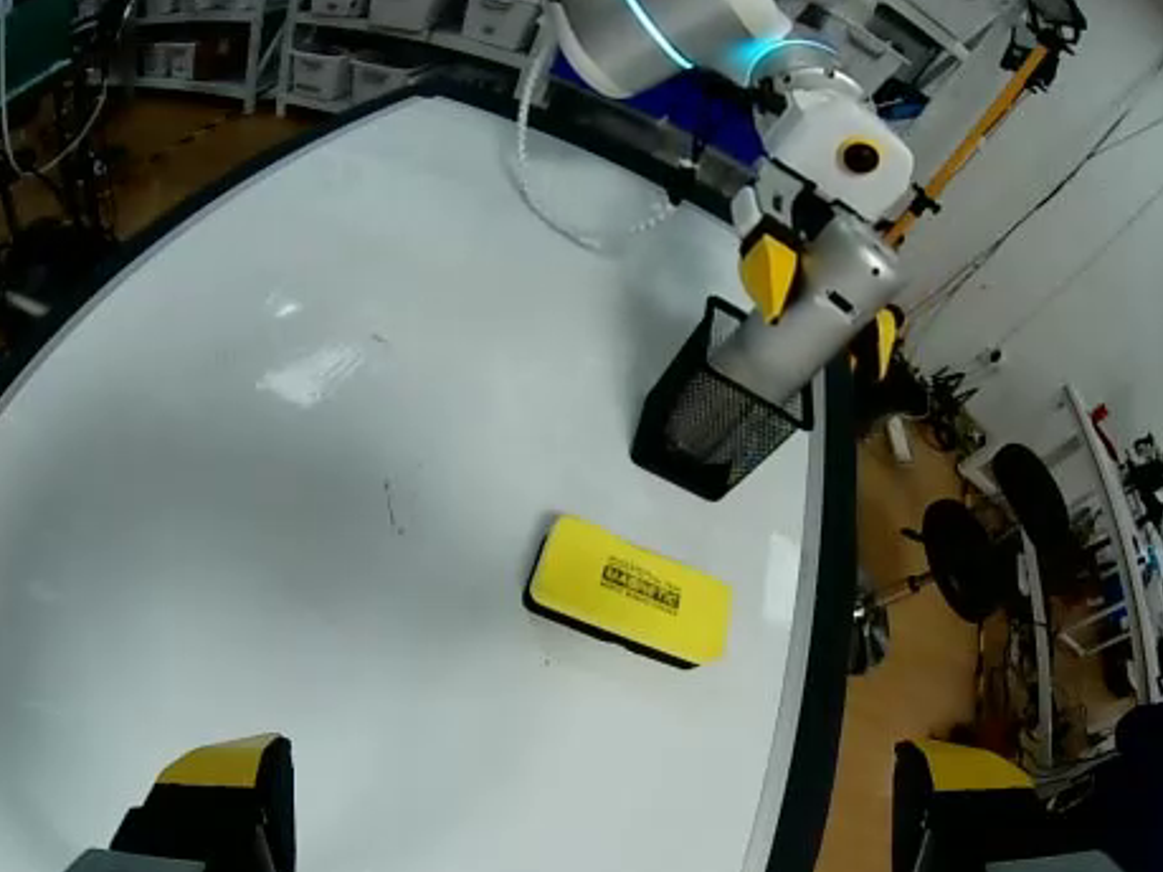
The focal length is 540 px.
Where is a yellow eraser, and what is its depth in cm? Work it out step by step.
Position in the image: (606, 586)
Endpoints: (537, 557), (726, 633)
Span in pixels = sqrt((726 - 537)^2 + (633 - 557)^2) = 204 px
Physical span: about 11.0 cm
Depth = focal length * physical span / span in pixels = 540 * 11.0 / 204 = 29.1 cm
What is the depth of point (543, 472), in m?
0.32
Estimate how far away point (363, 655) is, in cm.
23.6
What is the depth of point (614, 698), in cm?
27.3
